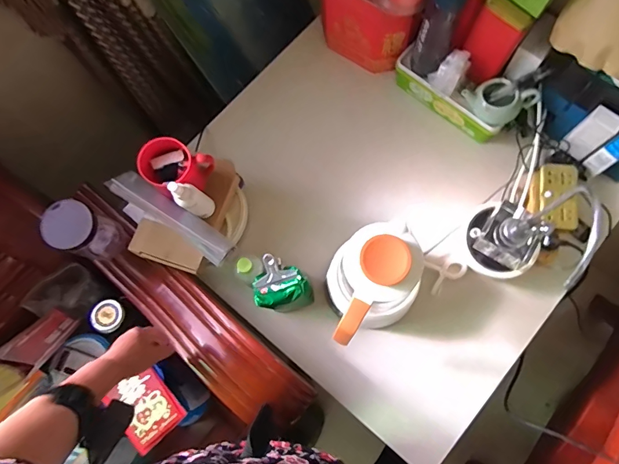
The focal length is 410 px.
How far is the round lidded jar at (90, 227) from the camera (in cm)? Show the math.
Edges: (44, 211), (118, 253)
Physical size: about 15.0 cm
Size in pixels = sqrt((118 - 44)^2 + (253 - 211)^2) = 85 px
Distance = focal length * physical size / size in pixels = 410 * 15.0 / 85 = 72.4 cm
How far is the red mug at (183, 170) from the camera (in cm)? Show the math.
Edges: (138, 151), (206, 184)
Physical size: about 12.6 cm
Size in pixels = sqrt((206 - 138)^2 + (184 - 151)^2) = 76 px
Distance = focal length * physical size / size in pixels = 410 * 12.6 / 76 = 68.0 cm
